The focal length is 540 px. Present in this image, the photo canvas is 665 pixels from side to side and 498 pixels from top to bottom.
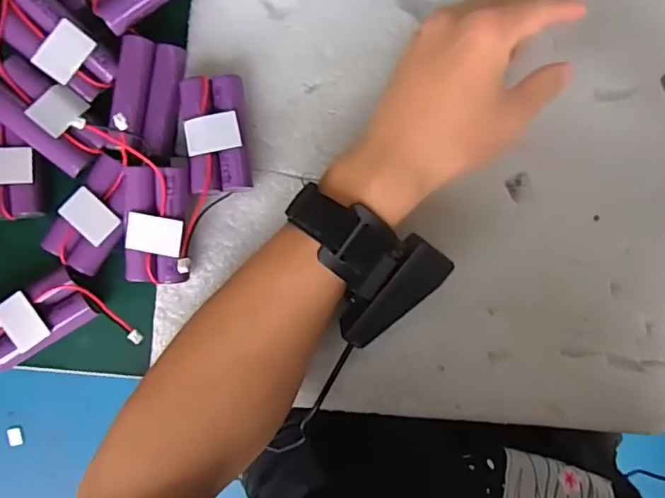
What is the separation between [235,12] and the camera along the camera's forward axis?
324 mm

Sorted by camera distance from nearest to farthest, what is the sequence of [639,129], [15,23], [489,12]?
[489,12], [15,23], [639,129]

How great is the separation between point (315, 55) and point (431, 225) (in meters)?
0.124

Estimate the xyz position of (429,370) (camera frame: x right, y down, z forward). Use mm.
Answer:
(59, 74, 329)

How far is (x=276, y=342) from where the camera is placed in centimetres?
27.0

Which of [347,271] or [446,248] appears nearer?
[347,271]

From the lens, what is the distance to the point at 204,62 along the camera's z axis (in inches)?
12.72

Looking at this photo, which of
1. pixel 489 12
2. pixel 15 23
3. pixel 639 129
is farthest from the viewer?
pixel 639 129

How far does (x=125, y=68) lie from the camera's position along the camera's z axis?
0.313m

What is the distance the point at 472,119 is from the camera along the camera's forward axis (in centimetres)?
26.1

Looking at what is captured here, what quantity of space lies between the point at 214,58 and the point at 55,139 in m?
0.101

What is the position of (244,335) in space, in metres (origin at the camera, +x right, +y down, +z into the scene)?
(-0.044, 0.043, 0.269)

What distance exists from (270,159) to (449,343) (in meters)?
0.155

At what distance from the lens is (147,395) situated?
28.2cm

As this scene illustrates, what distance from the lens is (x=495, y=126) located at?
0.264m

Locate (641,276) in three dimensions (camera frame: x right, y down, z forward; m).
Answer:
(0.190, 0.017, 0.334)

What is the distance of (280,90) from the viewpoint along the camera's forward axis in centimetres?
32.6

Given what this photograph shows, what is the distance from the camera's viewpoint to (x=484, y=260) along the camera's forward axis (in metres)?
0.334

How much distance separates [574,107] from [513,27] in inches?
3.93

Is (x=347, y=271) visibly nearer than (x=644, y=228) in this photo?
Yes

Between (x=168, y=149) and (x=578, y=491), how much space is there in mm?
341

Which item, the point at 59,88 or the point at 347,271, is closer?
the point at 347,271

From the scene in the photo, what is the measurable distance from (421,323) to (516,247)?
0.249 feet
